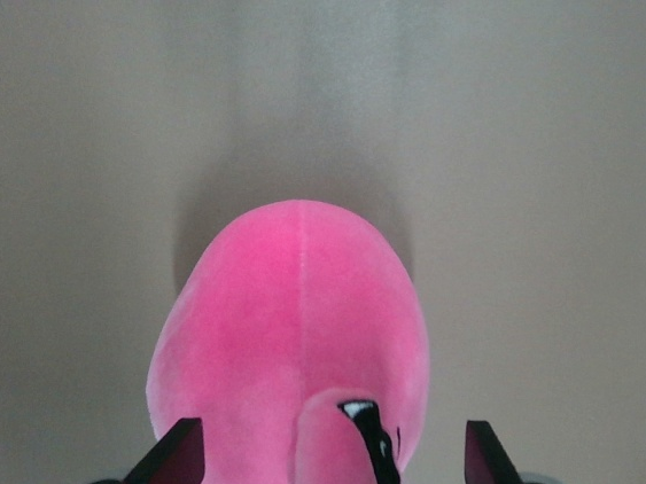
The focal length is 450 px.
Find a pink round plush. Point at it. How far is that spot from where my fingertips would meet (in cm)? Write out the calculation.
Where the fingertips would meet: pixel (335, 448), depth ≈ 16.4 cm
Pink round plush: pixel (295, 321), depth ≈ 17.4 cm
Ahead = object depth - fingertip depth = 17.4 - 16.4 = 1.0 cm
Right of the fingertips ≈ -1.6 cm
Down from the fingertips ≈ -4.6 cm
Distance = √(ahead² + right² + down²) = √(1.0² + (-1.6)² + (-4.6)²) = 5.0 cm
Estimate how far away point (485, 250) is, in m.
0.30
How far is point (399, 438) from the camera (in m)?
0.18
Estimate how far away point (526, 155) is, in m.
0.28
